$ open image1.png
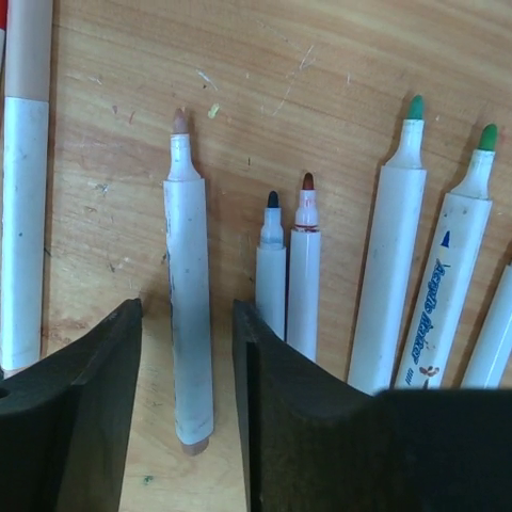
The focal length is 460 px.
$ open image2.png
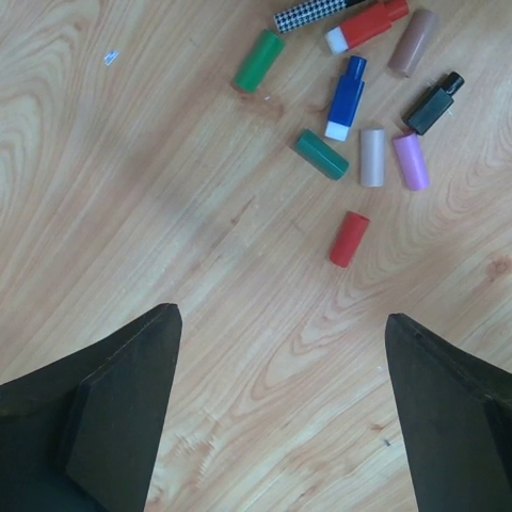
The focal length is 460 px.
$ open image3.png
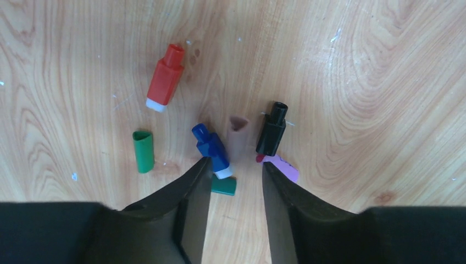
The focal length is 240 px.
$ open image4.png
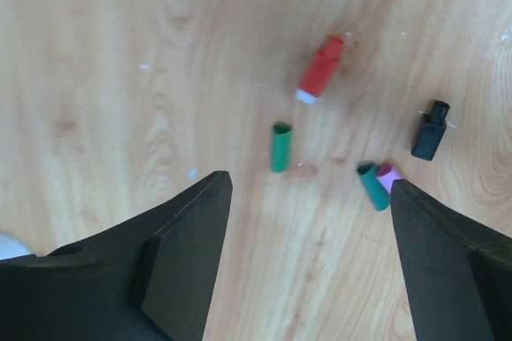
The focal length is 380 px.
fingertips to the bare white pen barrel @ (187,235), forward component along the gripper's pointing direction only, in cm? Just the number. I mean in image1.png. 1.2
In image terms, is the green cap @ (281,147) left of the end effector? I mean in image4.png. yes
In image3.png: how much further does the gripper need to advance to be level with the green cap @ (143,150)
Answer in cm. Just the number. 1.3
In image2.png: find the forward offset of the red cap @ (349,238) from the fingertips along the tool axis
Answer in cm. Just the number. 9.5
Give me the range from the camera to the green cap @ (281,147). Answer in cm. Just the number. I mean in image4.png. 23.7
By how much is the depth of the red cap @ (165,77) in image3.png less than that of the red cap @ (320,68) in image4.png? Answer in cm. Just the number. 7.2
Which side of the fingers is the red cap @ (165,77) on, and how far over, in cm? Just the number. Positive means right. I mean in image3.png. -3.9
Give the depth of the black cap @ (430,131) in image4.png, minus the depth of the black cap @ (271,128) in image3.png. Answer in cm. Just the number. 6.5
